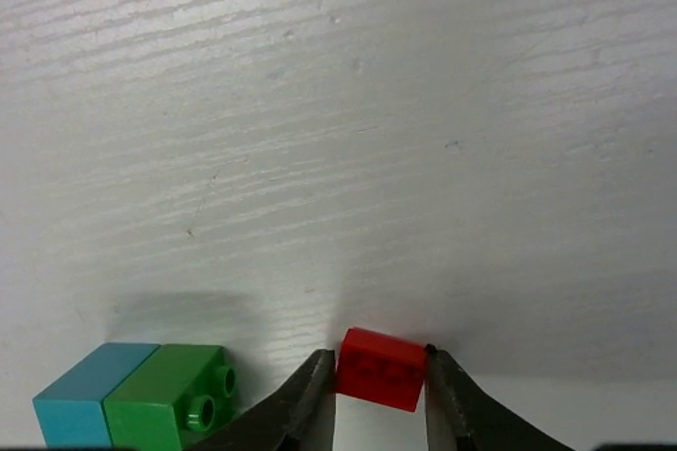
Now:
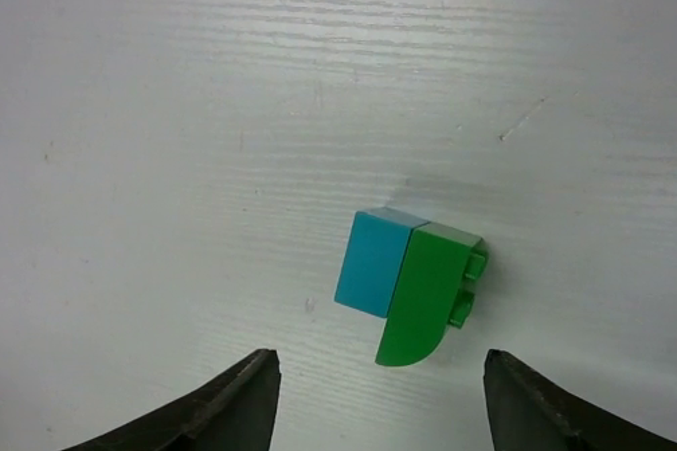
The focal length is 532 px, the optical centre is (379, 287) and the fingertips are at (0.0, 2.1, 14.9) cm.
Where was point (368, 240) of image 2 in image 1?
[63, 427]
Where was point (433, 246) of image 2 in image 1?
[129, 414]
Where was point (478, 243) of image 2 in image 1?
[218, 354]
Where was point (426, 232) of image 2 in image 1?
[117, 401]
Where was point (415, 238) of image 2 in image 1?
[109, 408]
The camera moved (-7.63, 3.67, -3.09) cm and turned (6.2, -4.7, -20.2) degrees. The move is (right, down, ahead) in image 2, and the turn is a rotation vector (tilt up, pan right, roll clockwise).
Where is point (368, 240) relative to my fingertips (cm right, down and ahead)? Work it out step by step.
Match in image 1: (63, 427)
Lens distortion: small
With the camera's turn undone = (63, 427) rotated by (-6.2, 4.7, 20.2) degrees = (75, 372)
Disparity in x = 75 - 368 = -293 px
Pixels from centre = 75 - 379 = -304 px
Depth = (focal length * move right - pixels from centre * move ahead) / disparity = (532 * (-7.63) - (-304) * (-3.09)) / (-293) = (-4059.16 - 939.36) / (-293) = -4998.52 / (-293) = 17.1 cm
Right of the camera = (x - centre x) * depth / focal length = (368 - 379) * 17.1 / 532 = -0.4 cm
Down from the camera = (y - centre y) * depth / focal length = (240 - 287) * 17.1 / 532 = -1.5 cm
Offset = (right, down, depth) - fingertips = (-0.4, -1.5, 17.1) - (0.0, 2.1, 14.9) = (-0.4, -3.6, 2.2) cm
Between the fingers? no
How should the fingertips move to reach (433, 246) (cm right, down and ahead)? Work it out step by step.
Match in image 1: (129, 414)
Lens distortion: small
With the camera's turn undone = (129, 414) rotated by (-6.2, 4.7, 20.2) degrees = (137, 383)
Disparity in x = 137 - 433 = -296 px
Pixels from centre = 137 - 379 = -242 px
Depth = (focal length * move right - pixels from centre * move ahead) / disparity = (532 * (-7.63) - (-242) * (-3.09)) / (-296) = (-4059.16 - 747.78) / (-296) = -4806.94 / (-296) = 16.2 cm
Right of the camera = (x - centre x) * depth / focal length = (433 - 379) * 16.2 / 532 = 1.6 cm
Down from the camera = (y - centre y) * depth / focal length = (246 - 287) * 16.2 / 532 = -1.2 cm
Offset = (right, down, depth) - fingertips = (1.6, -1.2, 16.2) - (0.0, 2.1, 14.9) = (1.6, -3.3, 1.3) cm
Between the fingers? no
